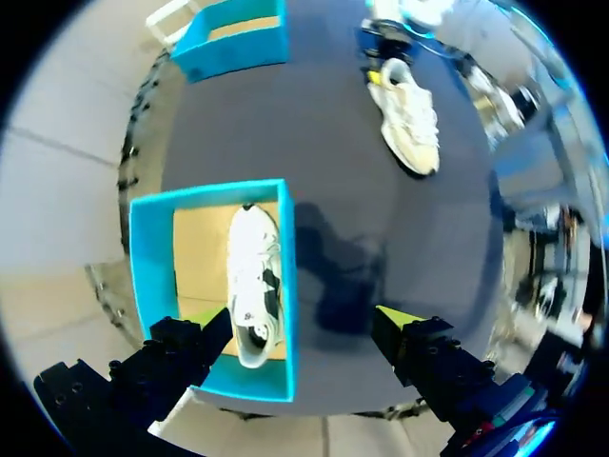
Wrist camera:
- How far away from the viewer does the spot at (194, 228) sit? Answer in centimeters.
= 40.4
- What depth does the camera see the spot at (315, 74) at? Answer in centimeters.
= 40.9
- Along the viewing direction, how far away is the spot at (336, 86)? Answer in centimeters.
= 40.7
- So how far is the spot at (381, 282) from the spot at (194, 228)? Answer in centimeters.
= 42.5
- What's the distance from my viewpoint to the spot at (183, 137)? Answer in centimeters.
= 41.6
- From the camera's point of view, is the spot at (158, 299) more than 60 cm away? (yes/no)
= No.
